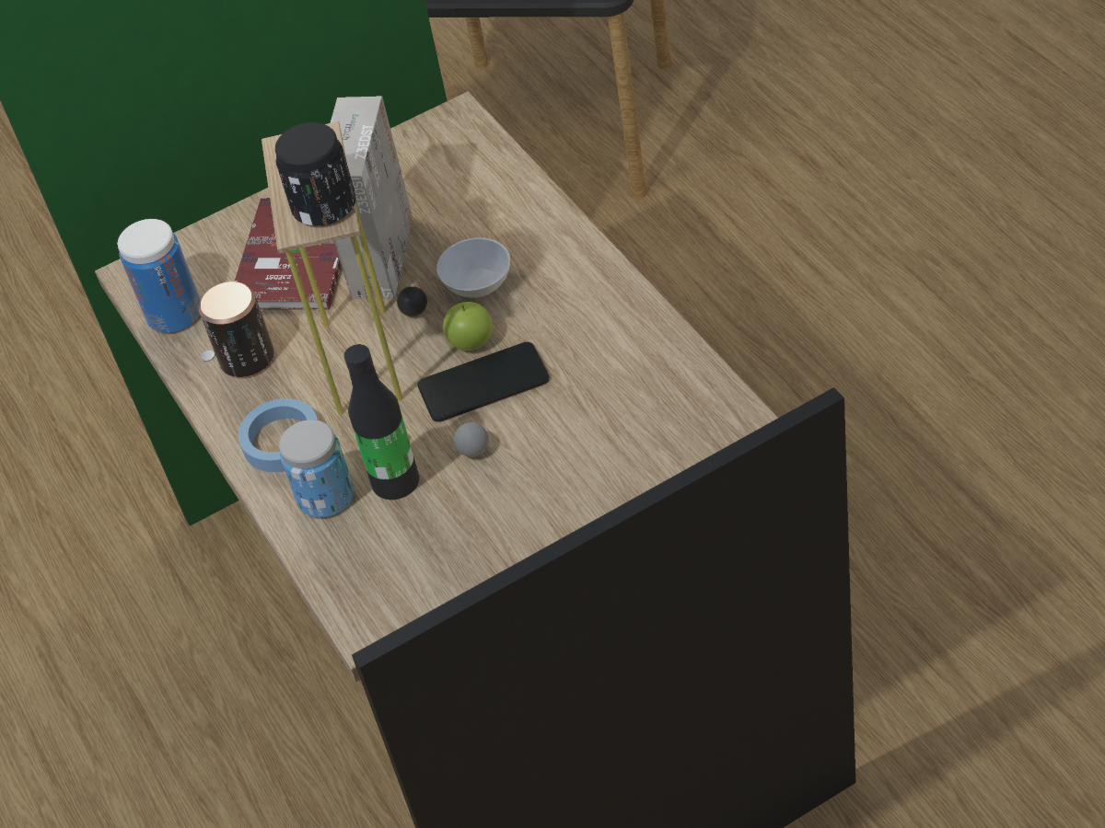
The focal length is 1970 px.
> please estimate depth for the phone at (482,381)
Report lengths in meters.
2.49 metres
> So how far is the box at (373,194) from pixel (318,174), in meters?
0.31 metres
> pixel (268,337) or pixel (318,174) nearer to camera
pixel (318,174)
